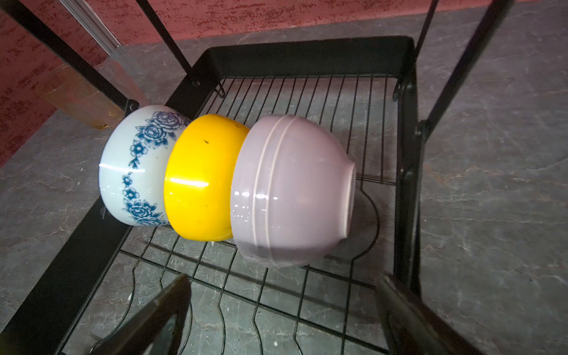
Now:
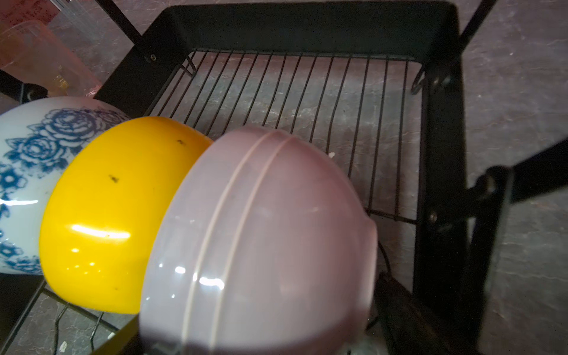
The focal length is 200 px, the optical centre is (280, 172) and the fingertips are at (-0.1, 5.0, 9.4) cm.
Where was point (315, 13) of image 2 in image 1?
[316, 45]
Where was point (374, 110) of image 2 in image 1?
[365, 114]
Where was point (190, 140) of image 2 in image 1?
[240, 125]
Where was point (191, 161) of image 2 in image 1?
[243, 135]
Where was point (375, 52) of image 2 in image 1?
[362, 72]
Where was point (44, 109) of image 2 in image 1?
[151, 111]
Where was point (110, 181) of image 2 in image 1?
[204, 143]
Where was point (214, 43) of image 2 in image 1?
[240, 72]
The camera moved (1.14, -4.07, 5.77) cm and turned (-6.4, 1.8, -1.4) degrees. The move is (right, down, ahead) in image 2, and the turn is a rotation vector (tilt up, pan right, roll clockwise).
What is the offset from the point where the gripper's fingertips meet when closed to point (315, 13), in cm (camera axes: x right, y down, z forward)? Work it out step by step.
Match in image 1: (316, 45)
Lens distortion: small
With the camera's turn undone = (316, 45) rotated by (6.4, -1.8, 1.4) degrees = (316, 13)
Disparity in x = 316 − 315 = 1 px, too small to triangulate
Estimated depth ≈ 18.5 cm
Right of the camera ≈ 3.3 cm
Down from the camera ≈ -13.8 cm
Offset = (right, down, depth) − fingertips = (3.3, -13.8, 18.5) − (-0.1, 5.0, 9.4) = (3.4, -18.8, 9.1) cm
If I closed now, would that point be between the fingertips? no
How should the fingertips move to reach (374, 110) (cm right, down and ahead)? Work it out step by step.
Match in image 1: (365, 114)
Lens distortion: small, but non-square pixels can throw off triangulation
Estimated depth ≈ 20.0 cm
Right of the camera ≈ 9.4 cm
Down from the camera ≈ -5.8 cm
Offset = (right, down, depth) − fingertips = (9.4, -5.8, 20.0) − (-0.1, 5.0, 9.4) = (9.5, -10.8, 10.6) cm
If I closed now, would that point be between the fingertips? no
